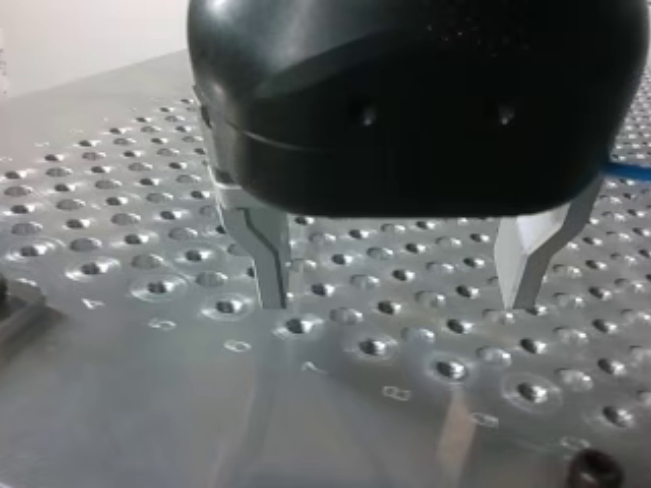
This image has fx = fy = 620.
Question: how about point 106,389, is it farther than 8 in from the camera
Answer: No

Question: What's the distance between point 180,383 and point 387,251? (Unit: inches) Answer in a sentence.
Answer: The distance is about 3.5 in.

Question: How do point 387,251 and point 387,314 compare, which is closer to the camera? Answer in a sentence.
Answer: The closer one is point 387,314.

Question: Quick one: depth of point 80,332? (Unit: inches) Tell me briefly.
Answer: 5.9 in, roughly.

